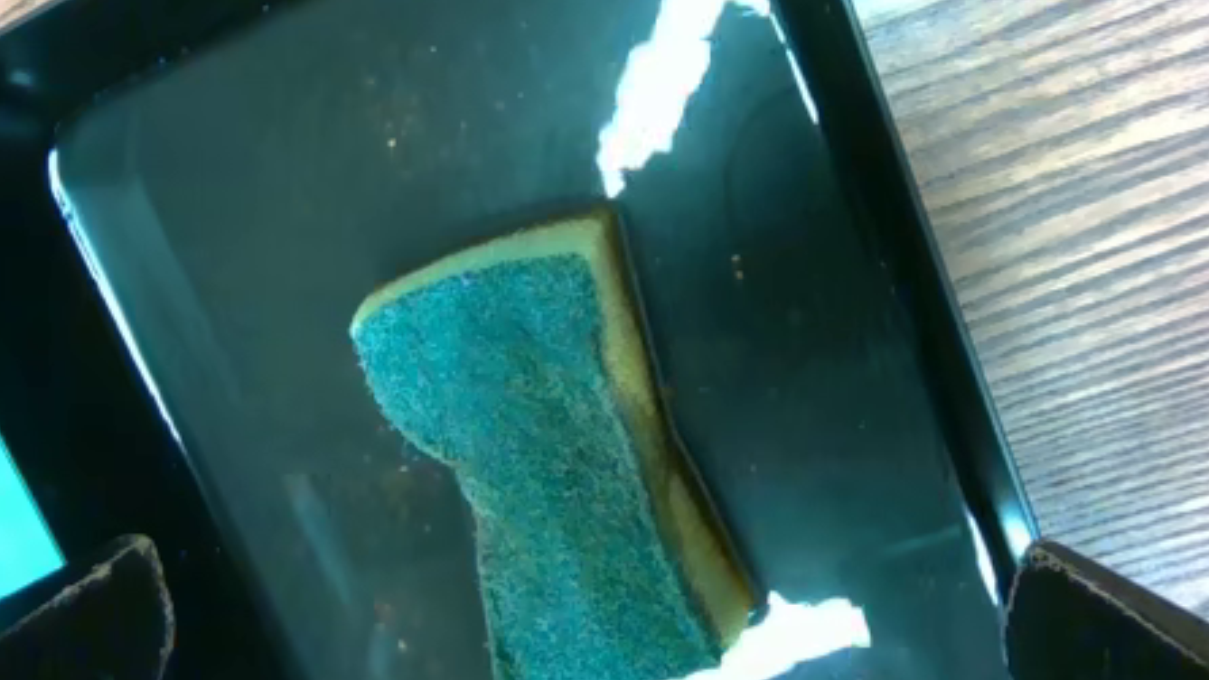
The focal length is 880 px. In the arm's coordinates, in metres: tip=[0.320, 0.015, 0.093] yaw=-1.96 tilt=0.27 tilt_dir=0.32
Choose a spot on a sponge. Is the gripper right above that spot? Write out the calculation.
Sponge: pixel (497, 340)
Where the gripper would land: (667, 329)
Offset right in the picture ≈ -0.030 m
Offset up in the picture ≈ 0.004 m
Picture right, in the arm's axes = (cos(yaw), sin(yaw)) = (cos(-1.96), sin(-1.96)) = (-0.379, -0.925)
Picture up, in the arm's axes = (-sin(yaw), cos(yaw)) = (0.925, -0.379)
Move = offset right × picture right + offset up × picture up = -0.030 × (-0.379, -0.925) + 0.004 × (0.925, -0.379) = (0.015, 0.026) m
New position = tip + move = (0.320, 0.015) + (0.015, 0.026) = (0.335, 0.041) m
Distance to move = √(0.015² + 0.026²) = 0.030 m
Lined up (within 0.02 m)? 0.030 ≥ 0.02, so no
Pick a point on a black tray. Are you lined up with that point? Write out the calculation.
Black tray: pixel (467, 39)
Where the gripper would land: (667, 329)
Offset right in the picture ≈ -0.044 m
Offset up in the picture ≈ 0.061 m
Picture right, in the arm's axes = (cos(yaw), sin(yaw)) = (cos(-1.96), sin(-1.96)) = (-0.379, -0.925)
Picture up, in the arm's axes = (-sin(yaw), cos(yaw)) = (0.925, -0.379)
Move = offset right × picture right + offset up × picture up = -0.044 × (-0.379, -0.925) + 0.061 × (0.925, -0.379) = (0.073, 0.018) m
New position = tip + move = (0.320, 0.015) + (0.073, 0.018) = (0.393, 0.033) m
Distance to move = √(0.073² + 0.018²) = 0.075 m
Lined up (within 0.02 m)? 0.075 ≥ 0.02, so no
